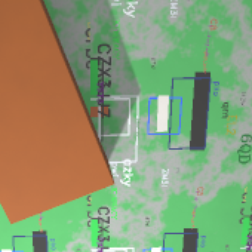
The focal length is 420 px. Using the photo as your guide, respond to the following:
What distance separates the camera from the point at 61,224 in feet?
1.536

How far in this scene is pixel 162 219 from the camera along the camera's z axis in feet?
1.580

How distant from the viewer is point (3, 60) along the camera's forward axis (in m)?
0.350

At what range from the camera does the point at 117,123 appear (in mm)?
455

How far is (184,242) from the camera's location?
0.490 metres

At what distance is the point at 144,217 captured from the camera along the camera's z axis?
47.8 centimetres
